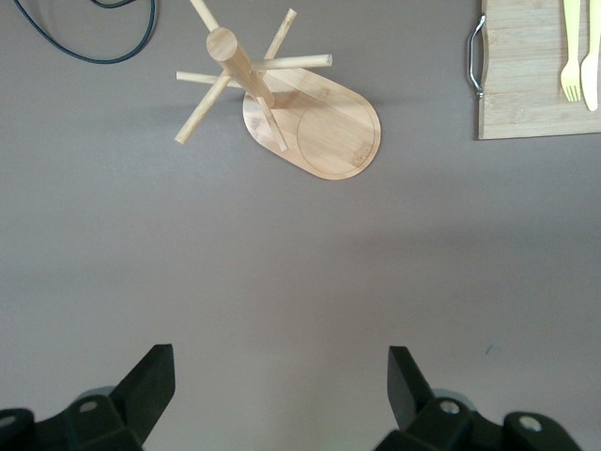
Input: Is the point at (574, 387) out past 40 centimeters from the camera? Yes or no?
Output: Yes.
Input: Please tell me the depth of the point at (579, 79) as seen from the camera.
Output: Approx. 52.9 centimeters.
Input: Which has more distance from the camera: the point at (115, 412) or the point at (258, 291)?
Output: The point at (258, 291).
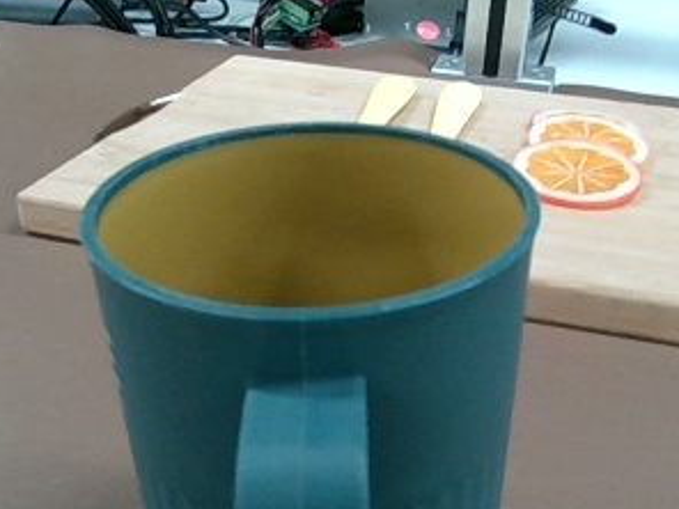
Input: Is the point at (33, 19) out past 180 centimeters from the camera? Yes or no?
Output: No.
Input: Please tell me the depth of the point at (200, 482) as seen from the camera.
Output: Approx. 15.2 centimeters.
Input: Which has more distance from the camera: the point at (627, 24) or the point at (342, 147)?
Output: The point at (627, 24).
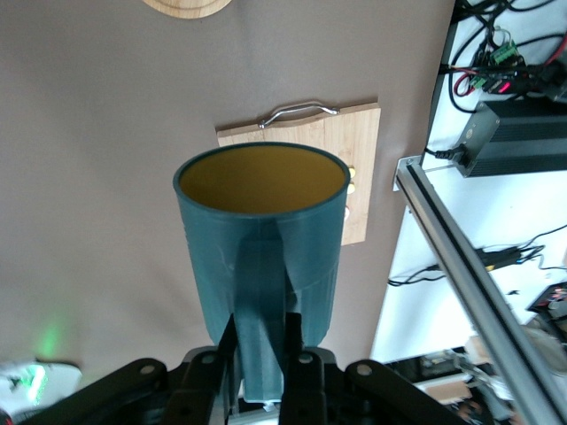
Input: Is the point at (66, 227) out past 40 centimeters from the camera? Yes or no?
Output: Yes.
Input: Please tell me the depth of the point at (444, 62) as seen from the camera.
Output: Approx. 48.2 centimeters.
Input: Which has more distance from the camera: the point at (522, 80) or the point at (406, 315)?
Output: The point at (406, 315).
